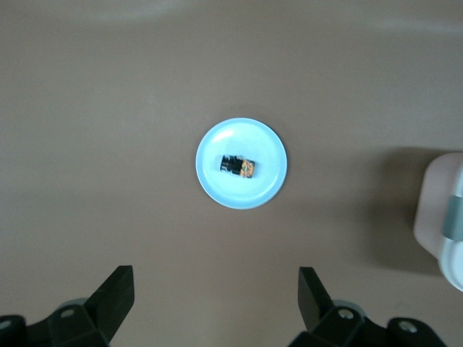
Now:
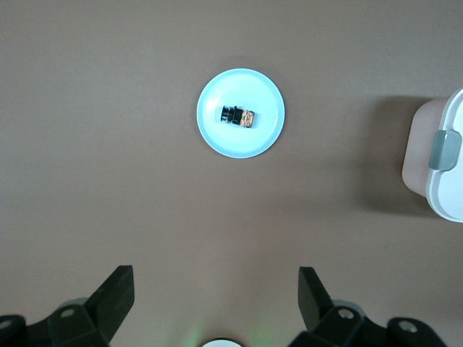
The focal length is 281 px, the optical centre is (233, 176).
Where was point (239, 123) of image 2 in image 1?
[238, 173]
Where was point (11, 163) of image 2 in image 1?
[13, 204]
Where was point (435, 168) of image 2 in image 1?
[449, 237]
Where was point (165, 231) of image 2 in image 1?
[162, 279]
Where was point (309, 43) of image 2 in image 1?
[313, 92]
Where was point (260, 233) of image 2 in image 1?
[261, 285]
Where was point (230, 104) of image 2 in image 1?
[230, 153]
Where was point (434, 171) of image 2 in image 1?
[447, 240]
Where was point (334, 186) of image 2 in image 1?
[340, 240]
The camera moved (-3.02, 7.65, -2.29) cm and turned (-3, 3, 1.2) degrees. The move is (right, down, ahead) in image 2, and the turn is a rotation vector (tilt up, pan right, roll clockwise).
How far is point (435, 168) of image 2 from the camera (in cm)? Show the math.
Match in image 1: (449, 237)
Lens distortion: small
With the camera's turn undone = (449, 237) rotated by (3, -3, -1.2) degrees = (426, 216)
Disparity in y = 216 - 168 = 48 px
Pixels from centre = 216 - 176 = 40 px
Depth = (focal length * move down - pixels from centre * move ahead) / disparity = (281 * 7.65 - 40 * (-2.29)) / 48 = (2149.65 - (-91.6)) / 48 = 2241.25 / 48 = 46.7 cm
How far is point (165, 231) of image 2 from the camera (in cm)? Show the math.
Match in image 1: (162, 279)
Lens distortion: small
With the camera's turn undone = (162, 279) rotated by (3, -3, -1.2) degrees = (150, 266)
Disparity in y = 266 - 231 = 35 px
Pixels from centre = 266 - 176 = 90 px
Depth = (focal length * move down - pixels from centre * move ahead) / disparity = (281 * 7.65 - 90 * (-2.29)) / 35 = (2149.65 - (-206.1)) / 35 = 2355.75 / 35 = 67.3 cm
